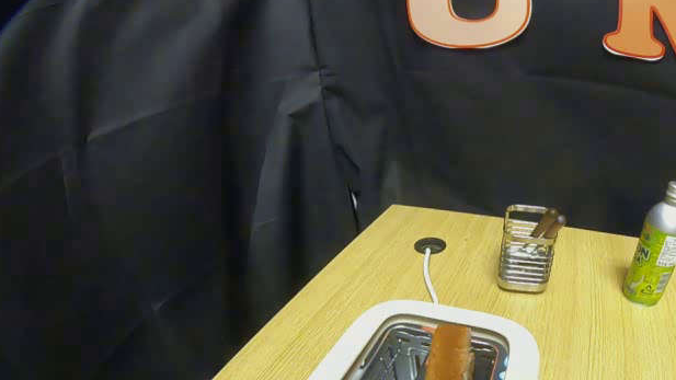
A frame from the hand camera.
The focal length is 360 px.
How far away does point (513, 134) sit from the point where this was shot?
About 71.1 cm
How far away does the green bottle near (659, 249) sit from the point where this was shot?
About 31.3 cm
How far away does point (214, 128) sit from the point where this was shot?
About 73.8 cm
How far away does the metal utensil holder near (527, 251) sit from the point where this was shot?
About 43.7 cm
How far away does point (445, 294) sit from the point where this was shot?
About 46.3 cm
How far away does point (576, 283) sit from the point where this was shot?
About 42.8 cm
